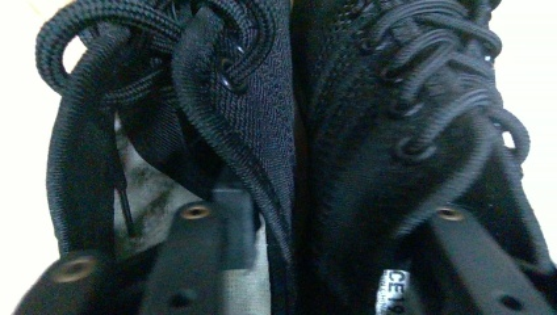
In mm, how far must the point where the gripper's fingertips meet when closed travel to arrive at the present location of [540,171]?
165

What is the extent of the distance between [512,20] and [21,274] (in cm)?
33.6

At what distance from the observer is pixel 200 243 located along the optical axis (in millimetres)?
63

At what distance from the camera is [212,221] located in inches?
2.74

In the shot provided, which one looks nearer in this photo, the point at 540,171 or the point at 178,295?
the point at 178,295

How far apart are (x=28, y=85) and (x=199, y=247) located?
0.590ft

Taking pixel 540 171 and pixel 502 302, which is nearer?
pixel 502 302

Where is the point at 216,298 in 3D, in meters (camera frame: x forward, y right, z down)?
(0.049, -0.011, 0.024)

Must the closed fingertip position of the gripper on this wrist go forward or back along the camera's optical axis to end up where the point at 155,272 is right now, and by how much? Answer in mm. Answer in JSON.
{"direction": "back", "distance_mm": 59}

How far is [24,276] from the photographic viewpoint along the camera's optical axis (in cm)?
16.0

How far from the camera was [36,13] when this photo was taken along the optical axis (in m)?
0.169

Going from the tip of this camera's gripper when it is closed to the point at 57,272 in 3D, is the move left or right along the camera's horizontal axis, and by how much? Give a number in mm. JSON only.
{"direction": "left", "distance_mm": 53}

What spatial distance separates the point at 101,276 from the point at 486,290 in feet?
0.233

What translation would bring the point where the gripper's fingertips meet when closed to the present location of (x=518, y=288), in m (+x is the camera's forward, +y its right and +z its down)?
(-0.063, 0.033, 0.016)

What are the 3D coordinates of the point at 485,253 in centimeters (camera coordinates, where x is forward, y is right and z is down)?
(5.8, 4.2, 2.0)

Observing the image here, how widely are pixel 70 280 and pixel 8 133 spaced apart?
0.167 meters

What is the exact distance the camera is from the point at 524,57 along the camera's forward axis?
183mm

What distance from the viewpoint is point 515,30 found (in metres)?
0.184

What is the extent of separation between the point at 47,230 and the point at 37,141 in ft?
0.172

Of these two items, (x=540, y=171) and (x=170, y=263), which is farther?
(x=540, y=171)

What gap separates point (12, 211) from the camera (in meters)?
0.162

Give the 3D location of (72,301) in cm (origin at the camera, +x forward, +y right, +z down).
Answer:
(4.9, -3.6, 2.5)

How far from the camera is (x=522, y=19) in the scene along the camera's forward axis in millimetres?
185

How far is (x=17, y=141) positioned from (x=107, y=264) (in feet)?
0.530

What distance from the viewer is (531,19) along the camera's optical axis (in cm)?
18.5
